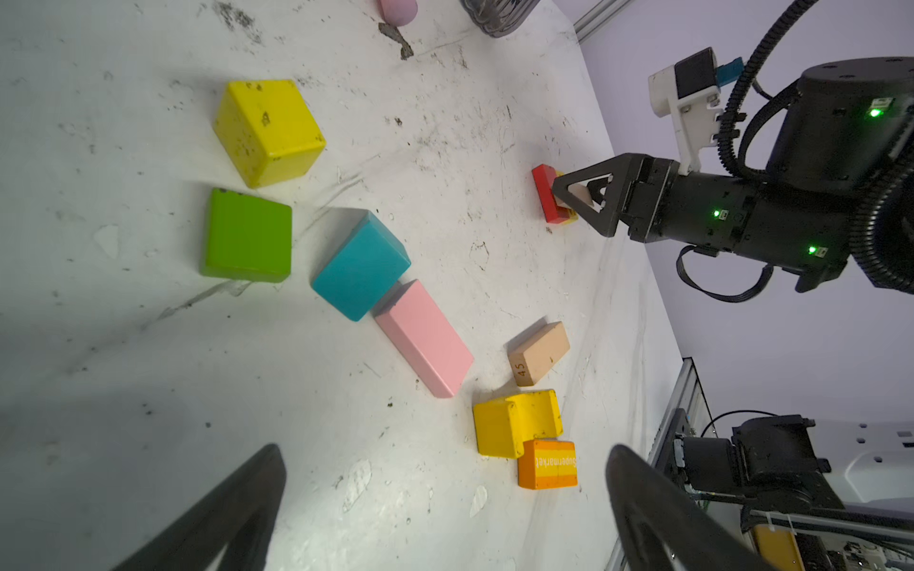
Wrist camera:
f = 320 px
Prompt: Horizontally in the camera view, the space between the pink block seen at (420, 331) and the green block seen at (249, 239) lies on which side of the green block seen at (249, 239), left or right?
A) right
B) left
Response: A)

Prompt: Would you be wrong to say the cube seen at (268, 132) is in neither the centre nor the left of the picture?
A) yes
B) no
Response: A)

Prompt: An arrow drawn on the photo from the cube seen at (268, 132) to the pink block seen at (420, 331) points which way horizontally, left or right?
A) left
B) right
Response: B)

